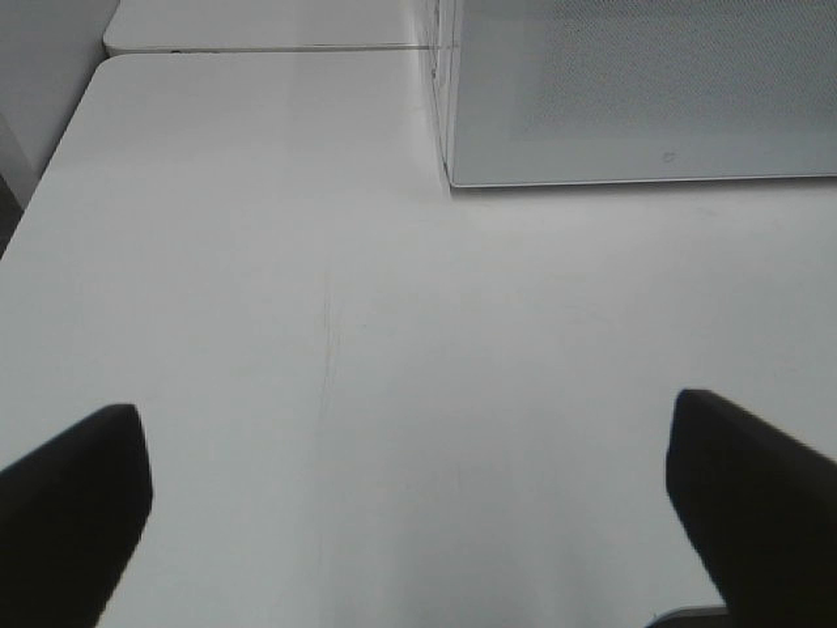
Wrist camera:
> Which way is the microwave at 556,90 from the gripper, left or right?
right
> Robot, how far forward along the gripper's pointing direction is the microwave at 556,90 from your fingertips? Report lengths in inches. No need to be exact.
16
